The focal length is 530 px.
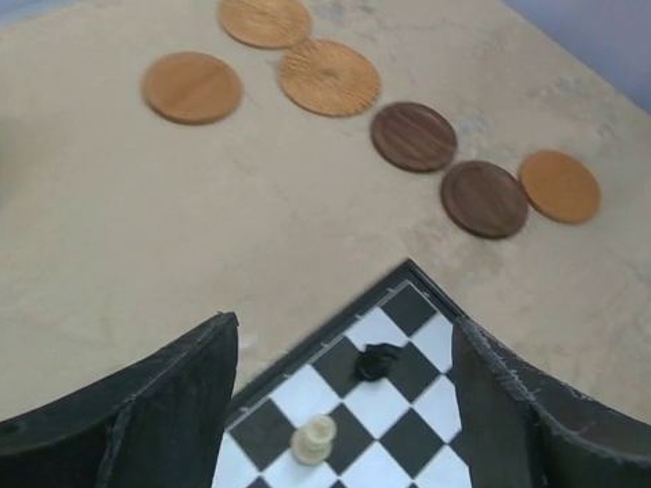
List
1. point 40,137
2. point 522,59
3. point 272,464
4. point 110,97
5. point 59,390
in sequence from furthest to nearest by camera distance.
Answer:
point 522,59 → point 110,97 → point 40,137 → point 59,390 → point 272,464

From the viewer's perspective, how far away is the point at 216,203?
1.515 feet

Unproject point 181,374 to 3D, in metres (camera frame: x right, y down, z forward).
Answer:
(-0.028, 0.026, 0.106)

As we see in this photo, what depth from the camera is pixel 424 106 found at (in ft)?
1.807

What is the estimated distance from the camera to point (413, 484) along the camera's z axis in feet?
1.150

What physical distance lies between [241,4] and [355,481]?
49.7 centimetres

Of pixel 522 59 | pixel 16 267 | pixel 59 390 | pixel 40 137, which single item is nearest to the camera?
pixel 59 390

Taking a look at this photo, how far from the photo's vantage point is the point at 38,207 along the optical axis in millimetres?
435

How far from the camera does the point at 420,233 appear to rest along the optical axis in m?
0.478

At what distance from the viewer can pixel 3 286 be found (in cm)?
40.0

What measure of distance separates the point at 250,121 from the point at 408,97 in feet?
0.566

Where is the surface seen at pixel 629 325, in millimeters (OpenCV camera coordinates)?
(280, 75, 462)

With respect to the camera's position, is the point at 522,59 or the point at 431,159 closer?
the point at 431,159

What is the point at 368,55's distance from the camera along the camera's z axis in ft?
1.922

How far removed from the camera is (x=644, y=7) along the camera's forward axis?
1.922 feet

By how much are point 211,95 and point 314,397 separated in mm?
303

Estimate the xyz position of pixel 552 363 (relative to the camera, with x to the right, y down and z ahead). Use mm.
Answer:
(192, 101, 432)

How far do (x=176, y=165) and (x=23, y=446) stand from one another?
0.428 metres

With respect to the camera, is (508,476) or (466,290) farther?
(466,290)

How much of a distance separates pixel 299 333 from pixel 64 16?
0.399 m

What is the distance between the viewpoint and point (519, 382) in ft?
0.309

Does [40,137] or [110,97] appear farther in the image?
[110,97]

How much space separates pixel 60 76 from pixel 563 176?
500mm
